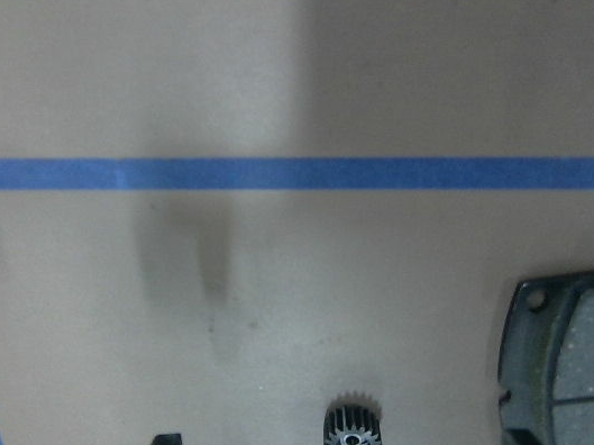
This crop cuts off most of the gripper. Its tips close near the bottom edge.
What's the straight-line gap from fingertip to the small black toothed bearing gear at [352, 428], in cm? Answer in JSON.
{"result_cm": 3.2}
